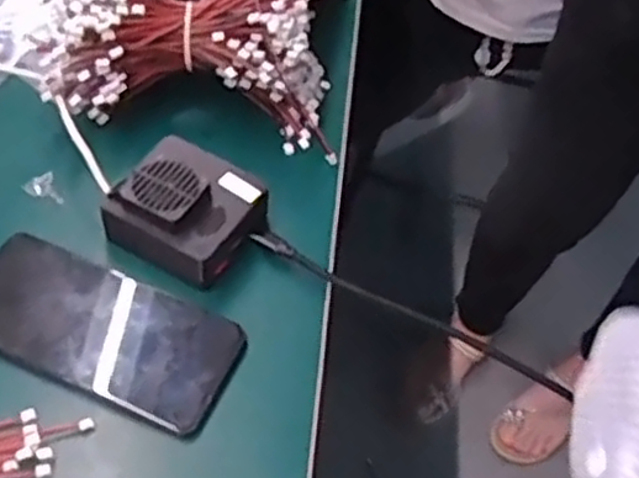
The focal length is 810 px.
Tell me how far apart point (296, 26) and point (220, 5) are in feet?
0.170

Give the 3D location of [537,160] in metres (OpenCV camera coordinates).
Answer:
(0.240, -0.086, 0.896)

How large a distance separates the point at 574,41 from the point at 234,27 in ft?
1.274

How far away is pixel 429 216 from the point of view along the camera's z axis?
4.415 ft

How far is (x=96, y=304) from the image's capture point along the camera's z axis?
461 millimetres

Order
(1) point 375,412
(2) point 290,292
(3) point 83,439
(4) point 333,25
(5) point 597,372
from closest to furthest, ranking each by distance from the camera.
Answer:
(5) point 597,372
(3) point 83,439
(2) point 290,292
(4) point 333,25
(1) point 375,412

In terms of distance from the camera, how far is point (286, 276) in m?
0.490

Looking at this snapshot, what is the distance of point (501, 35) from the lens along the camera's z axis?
37.90 inches

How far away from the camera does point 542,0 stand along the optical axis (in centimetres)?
92.1

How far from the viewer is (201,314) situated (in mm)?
452

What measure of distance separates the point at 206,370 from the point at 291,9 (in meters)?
0.236

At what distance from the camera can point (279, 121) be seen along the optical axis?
556mm

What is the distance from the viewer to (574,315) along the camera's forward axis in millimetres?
1306

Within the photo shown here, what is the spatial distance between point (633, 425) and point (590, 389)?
38 mm

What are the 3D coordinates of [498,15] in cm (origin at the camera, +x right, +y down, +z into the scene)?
(21.0, -26.2, 94.7)

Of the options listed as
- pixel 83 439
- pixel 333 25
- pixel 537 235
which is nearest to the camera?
pixel 83 439

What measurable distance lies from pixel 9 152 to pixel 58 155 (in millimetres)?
33

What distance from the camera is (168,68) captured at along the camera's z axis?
53.0 centimetres

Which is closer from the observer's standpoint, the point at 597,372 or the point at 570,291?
the point at 597,372

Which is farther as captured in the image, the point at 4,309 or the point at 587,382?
the point at 4,309

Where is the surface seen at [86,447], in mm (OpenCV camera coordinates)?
(-120, 108, 420)

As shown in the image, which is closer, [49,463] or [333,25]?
[49,463]

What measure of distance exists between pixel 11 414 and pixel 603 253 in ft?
3.239
